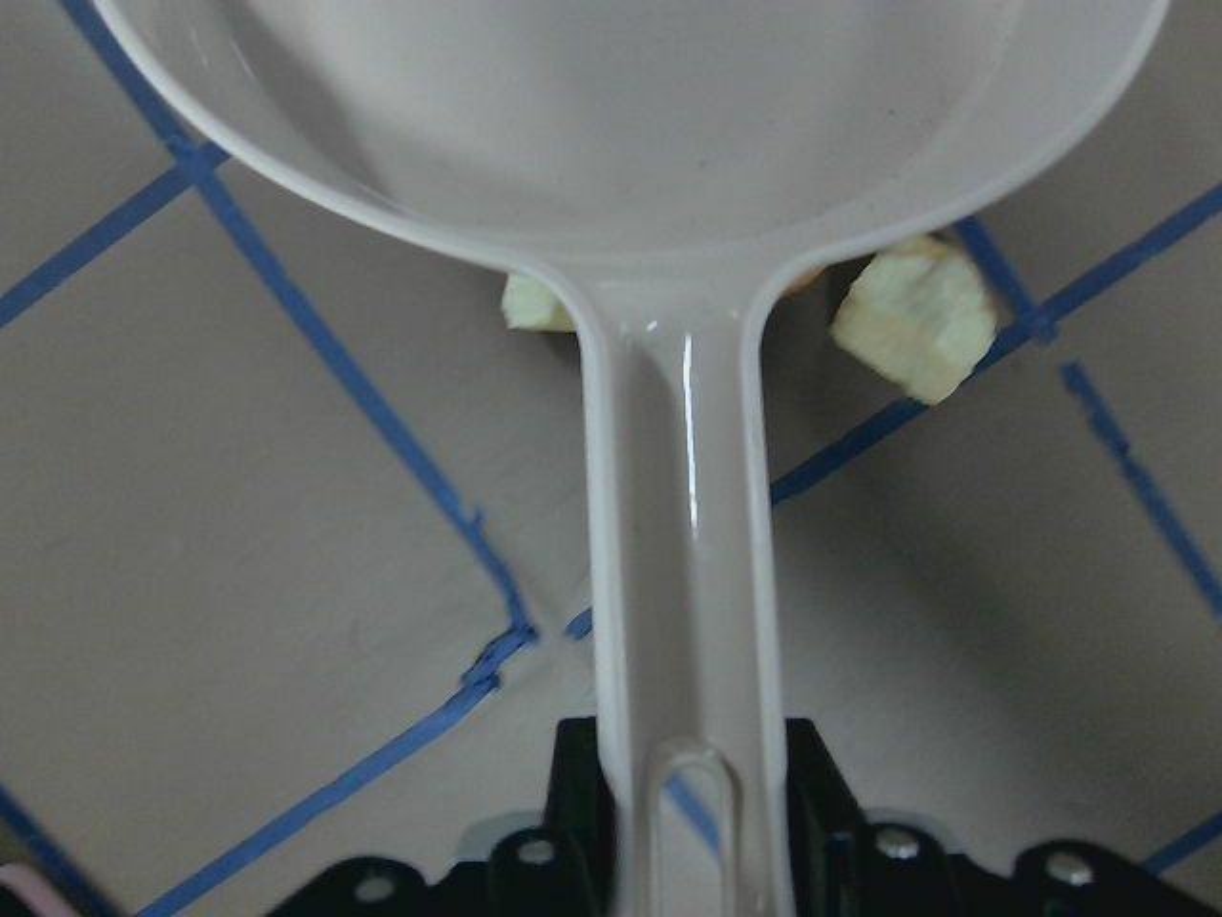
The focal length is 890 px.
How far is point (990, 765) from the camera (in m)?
0.384
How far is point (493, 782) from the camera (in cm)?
37.9
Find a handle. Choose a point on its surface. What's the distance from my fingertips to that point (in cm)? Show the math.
Where the fingertips would meet: pixel (684, 779), depth ≈ 16.0 cm
Handle: pixel (680, 524), depth ≈ 14.6 cm
Forward = object depth − fingertip depth = 14.6 − 16.0 = -1.4 cm
Right of the fingertips ≈ -0.2 cm
Down from the fingertips ≈ -4.7 cm
Total distance = √(forward² + right² + down²) = √((-1.4)² + (-0.2)² + (-4.7)²) = 4.9 cm
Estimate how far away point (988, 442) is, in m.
0.366
